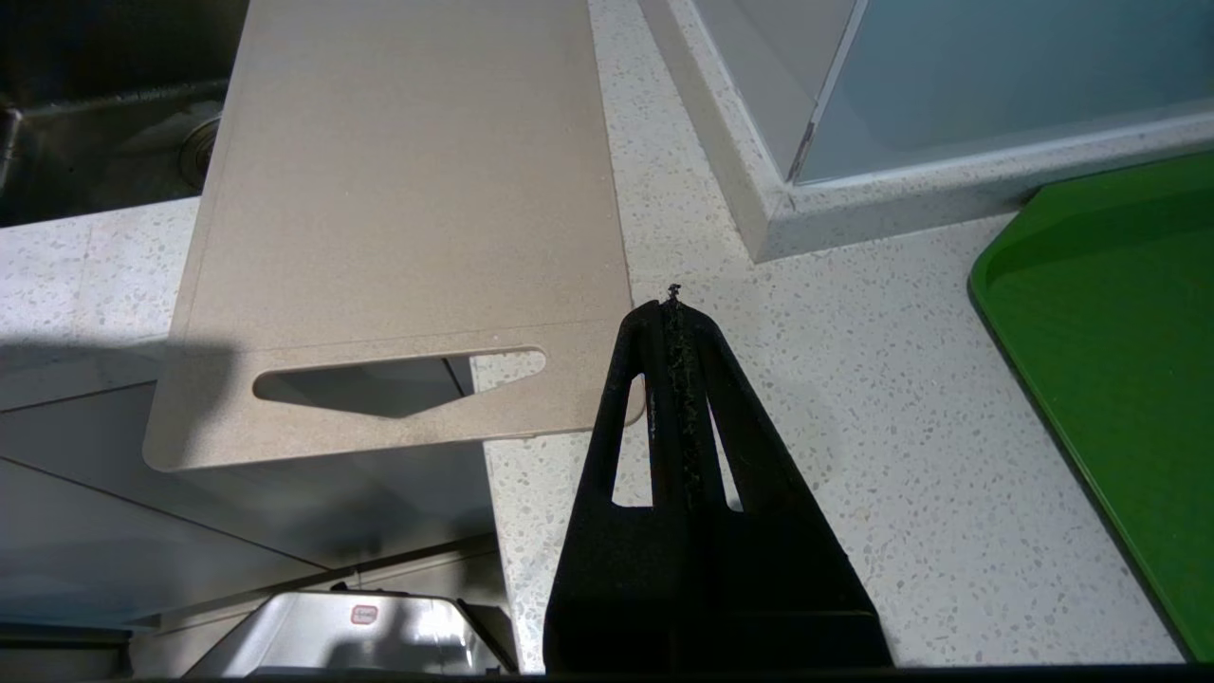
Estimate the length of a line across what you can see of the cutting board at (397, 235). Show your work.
Real span: about 25.0 cm
Edges: (193, 235), (620, 235)
Apparent span = 620 - 193 = 427 px
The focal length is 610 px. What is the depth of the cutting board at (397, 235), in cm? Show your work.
Depth = focal length * real span / apparent span = 610 * 25.0 / 427 = 35.7 cm
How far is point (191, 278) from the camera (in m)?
0.34
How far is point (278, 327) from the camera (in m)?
0.33
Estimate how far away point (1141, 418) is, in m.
0.32
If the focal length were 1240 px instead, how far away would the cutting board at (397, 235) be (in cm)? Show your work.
Depth = focal length * real span / apparent span = 1240 * 25.0 / 427 = 72.6 cm
